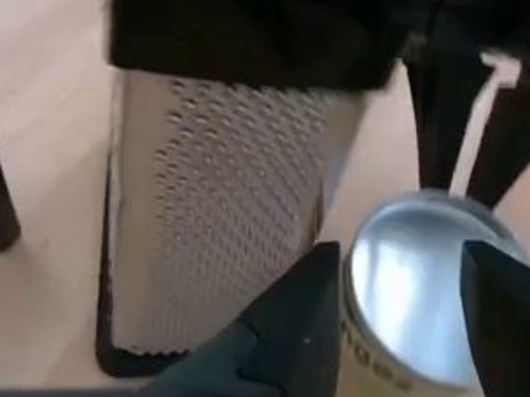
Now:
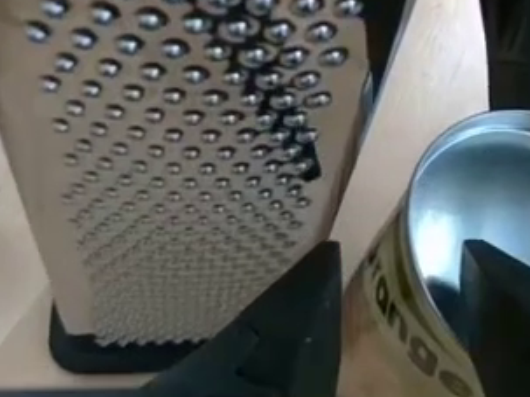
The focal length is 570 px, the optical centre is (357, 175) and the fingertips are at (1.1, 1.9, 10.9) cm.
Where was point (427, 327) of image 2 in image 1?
[364, 336]
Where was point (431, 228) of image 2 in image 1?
[369, 271]
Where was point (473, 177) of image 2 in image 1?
[397, 237]
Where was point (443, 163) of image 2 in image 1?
[378, 225]
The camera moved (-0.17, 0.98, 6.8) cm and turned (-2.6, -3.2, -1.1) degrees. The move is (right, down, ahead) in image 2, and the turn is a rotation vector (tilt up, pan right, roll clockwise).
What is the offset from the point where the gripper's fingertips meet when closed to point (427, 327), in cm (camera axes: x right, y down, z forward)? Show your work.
In image 1: (364, 336)
Lens distortion: small
Corrected for the turn = (364, 336) rotated by (2.6, 3.2, 1.1) degrees = (393, 309)
Shift in x = 393 - 427 = -34 px
Pixels from centre = 393 - 357 = 36 px
Depth = (focal length * move right - pixels from centre * move ahead) / shift = (570 * (-0.17) - 36 * 6.8) / (-34) = (-96.9 - 244.8) / (-34) = -341.7 / (-34) = 10.0 cm
Right of the camera = (x - centre x) * depth / focal length = (427 - 357) * 10.0 / 570 = 1.2 cm
Down from the camera = (y - centre y) * depth / focal length = (327 - 175) * 10.0 / 570 = 2.7 cm
From the fingertips = (right, down, depth) - fingertips = (1.2, 2.7, 10.0) - (1.1, 1.9, 10.9) = (0.1, 0.8, -0.9) cm
Is that point where the fingertips would close? yes
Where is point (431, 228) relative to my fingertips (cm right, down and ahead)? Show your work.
In image 1: (369, 271)
Lens distortion: small
Corrected for the turn = (369, 271) rotated by (2.6, 3.2, 1.1) degrees = (399, 245)
Shift in x = 399 - 431 = -32 px
Pixels from centre = 399 - 357 = 42 px
Depth = (focal length * move right - pixels from centre * move ahead) / shift = (570 * (-0.17) - 42 * 6.8) / (-32) = (-96.9 - 285.6) / (-32) = -382.5 / (-32) = 12.0 cm
Right of the camera = (x - centre x) * depth / focal length = (431 - 357) * 12.0 / 570 = 1.6 cm
Down from the camera = (y - centre y) * depth / focal length = (228 - 175) * 12.0 / 570 = 1.1 cm
From the fingertips = (right, down, depth) - fingertips = (1.6, 1.1, 12.0) - (1.1, 1.9, 10.9) = (0.5, -0.8, 1.1) cm
Is that point where the fingertips would close? maybe
